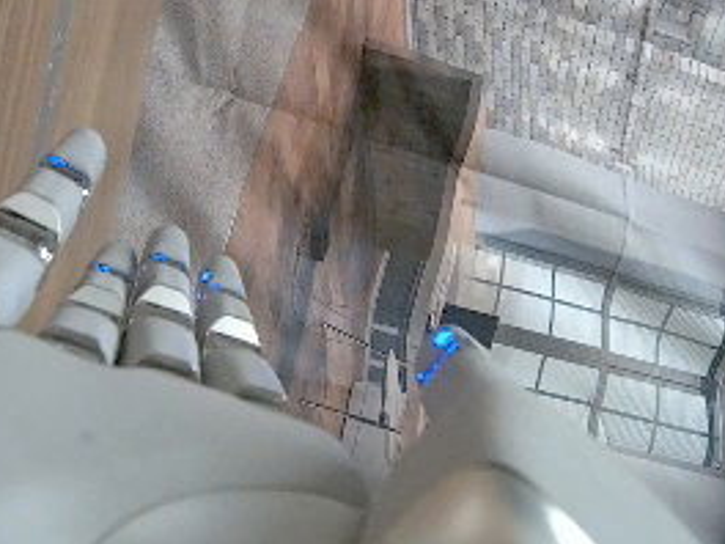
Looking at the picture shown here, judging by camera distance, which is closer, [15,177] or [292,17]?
[15,177]

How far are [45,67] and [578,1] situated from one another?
553 millimetres

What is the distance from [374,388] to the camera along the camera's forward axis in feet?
1.869

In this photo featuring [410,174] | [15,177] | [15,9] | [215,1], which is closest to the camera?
[15,9]

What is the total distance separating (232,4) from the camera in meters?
0.534

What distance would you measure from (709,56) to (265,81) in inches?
18.42

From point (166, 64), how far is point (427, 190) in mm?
268

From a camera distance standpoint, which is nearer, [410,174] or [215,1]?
[215,1]

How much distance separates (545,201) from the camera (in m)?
0.623

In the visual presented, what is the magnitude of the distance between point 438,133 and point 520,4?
0.151 m

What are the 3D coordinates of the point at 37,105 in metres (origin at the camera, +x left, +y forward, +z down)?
(0.139, 0.239, -0.065)

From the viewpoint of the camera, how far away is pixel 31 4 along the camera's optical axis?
0.686 feet

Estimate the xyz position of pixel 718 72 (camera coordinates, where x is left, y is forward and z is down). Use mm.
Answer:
(-365, 677, -195)

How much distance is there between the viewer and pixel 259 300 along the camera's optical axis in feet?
1.793

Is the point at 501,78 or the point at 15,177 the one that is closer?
the point at 15,177

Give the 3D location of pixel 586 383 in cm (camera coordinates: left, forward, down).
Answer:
(-21.6, 65.0, 9.9)

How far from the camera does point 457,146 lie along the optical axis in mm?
597

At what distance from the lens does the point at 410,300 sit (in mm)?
598

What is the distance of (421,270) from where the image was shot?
0.597m

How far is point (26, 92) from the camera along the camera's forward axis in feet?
0.735

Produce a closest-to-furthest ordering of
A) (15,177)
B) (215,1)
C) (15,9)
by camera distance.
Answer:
(15,9), (15,177), (215,1)

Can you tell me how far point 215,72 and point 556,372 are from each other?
42.6cm

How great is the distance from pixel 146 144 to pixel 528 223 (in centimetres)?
37.4
